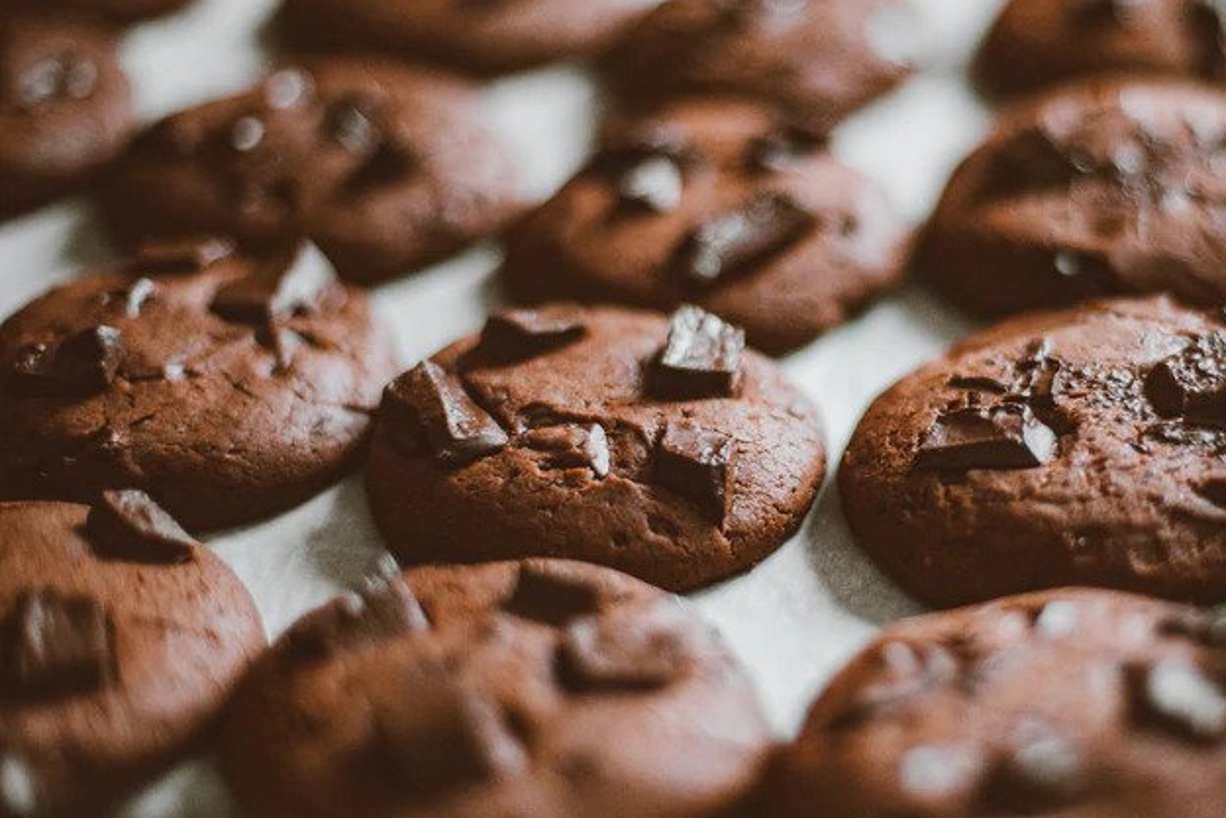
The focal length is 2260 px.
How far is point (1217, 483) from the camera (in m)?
0.32
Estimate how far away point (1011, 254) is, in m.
0.38
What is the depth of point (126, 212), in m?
0.41
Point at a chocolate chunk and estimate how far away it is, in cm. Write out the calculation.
Position in the image: (446, 732)
Endpoints: (389, 705), (518, 769)
Size in pixels = sqrt((518 - 389)^2 + (769 - 705)^2) = 144 px
Actual size: about 1.8 cm
Depth = focal length * actual size / size in pixels = 2260 * 1.8 / 144 = 28.2 cm
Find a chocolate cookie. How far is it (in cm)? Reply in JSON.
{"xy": [1099, 460], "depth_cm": 32.7}
